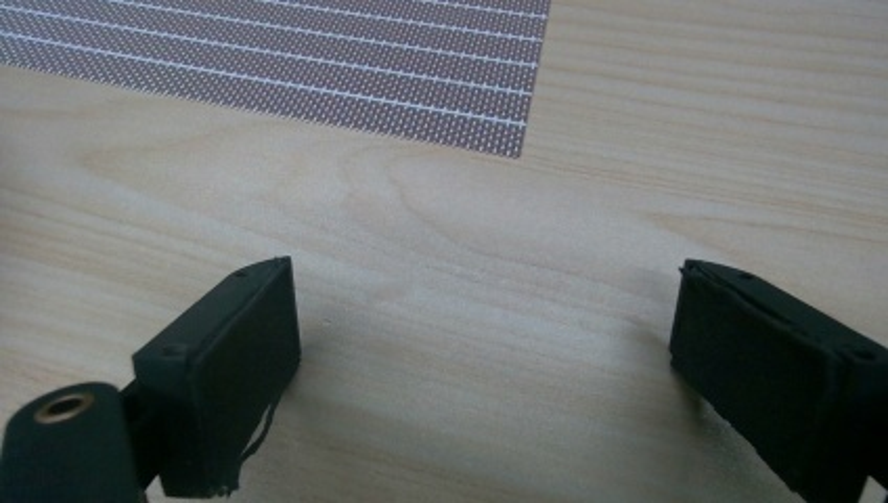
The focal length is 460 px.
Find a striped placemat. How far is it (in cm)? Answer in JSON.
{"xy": [411, 68], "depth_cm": 14.3}
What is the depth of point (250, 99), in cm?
13.8
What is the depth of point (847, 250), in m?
0.111
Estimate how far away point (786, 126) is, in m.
0.130
